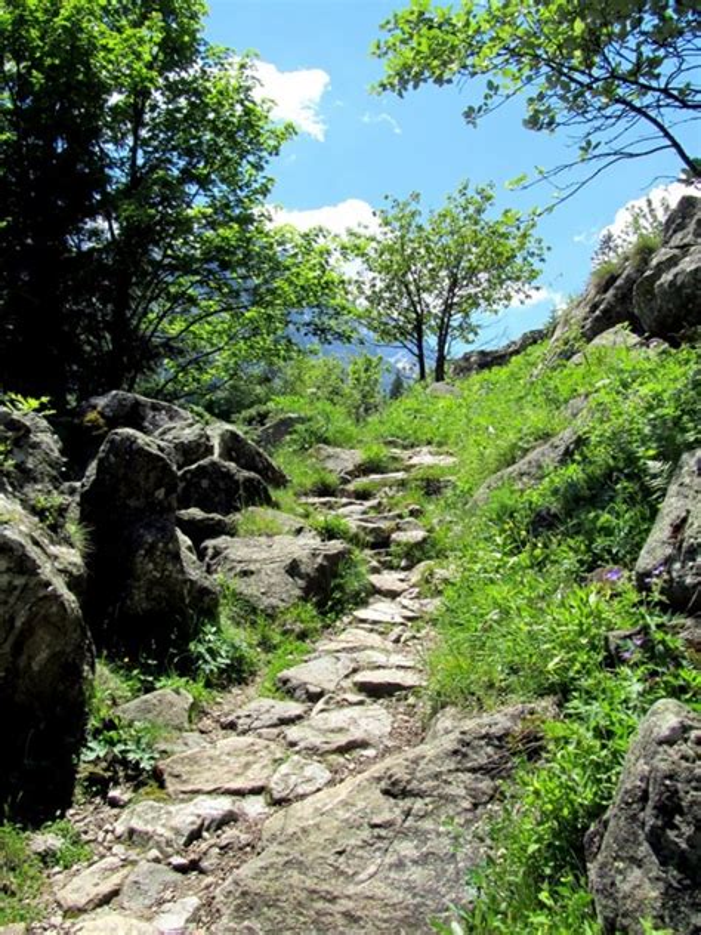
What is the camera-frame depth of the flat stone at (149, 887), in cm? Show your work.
Edge pixels: (162, 864), (137, 913)
True size parallel to the image plane ≈ 30.0 cm
Size in the image = √((162 - 137)² + (913 - 864)²) = 55 px
Focal length ≈ 740 px
Depth = focal length × true size / size in the image = 740 × 30.0 / 55 = 403.6 cm
